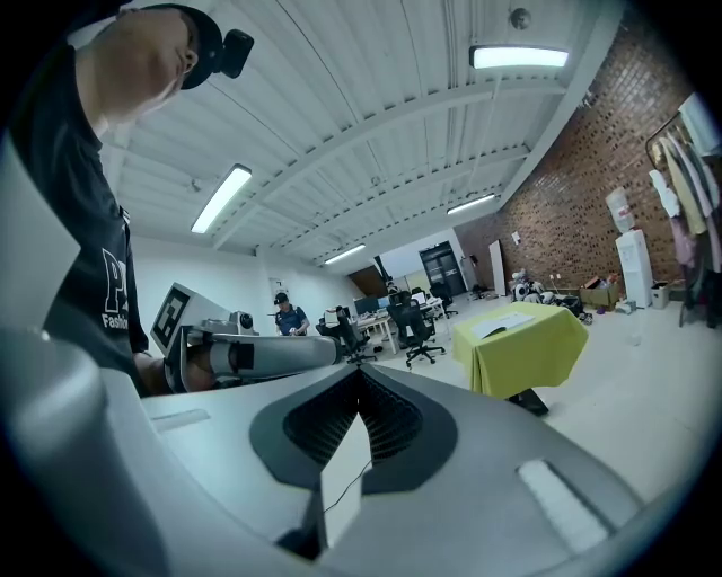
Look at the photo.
Looking at this photo, would you say point [203, 259] is nearer to the camera than point [353, 428]? Yes or no?
No
What is the depth value of point [502, 162]?
Approx. 221cm
I'm checking: point [463, 220] further than 200cm from the camera? Yes or no?
Yes
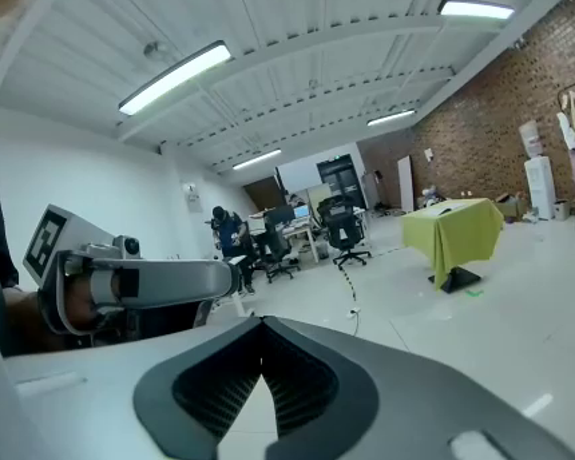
Looking at this photo, would you say point [396, 165] is nearer to the camera than point [330, 68]? Yes or no?
No
What is the depth value of point [314, 166]?
Approx. 577cm
I'm checking: point [262, 111] further than 200cm from the camera? Yes or no?
Yes
